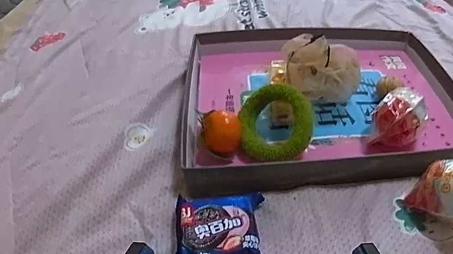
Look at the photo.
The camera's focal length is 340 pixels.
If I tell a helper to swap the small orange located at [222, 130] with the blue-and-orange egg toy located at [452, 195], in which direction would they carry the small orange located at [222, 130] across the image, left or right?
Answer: right
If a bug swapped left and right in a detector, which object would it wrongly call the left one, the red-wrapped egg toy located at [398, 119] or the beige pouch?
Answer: the red-wrapped egg toy
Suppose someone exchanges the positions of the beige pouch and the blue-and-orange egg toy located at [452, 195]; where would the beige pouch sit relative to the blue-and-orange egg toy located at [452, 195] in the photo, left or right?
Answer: right
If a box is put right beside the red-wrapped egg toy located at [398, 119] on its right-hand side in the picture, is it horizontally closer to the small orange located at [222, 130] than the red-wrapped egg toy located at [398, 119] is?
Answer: no
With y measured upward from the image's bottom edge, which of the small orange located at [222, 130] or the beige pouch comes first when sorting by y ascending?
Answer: the small orange
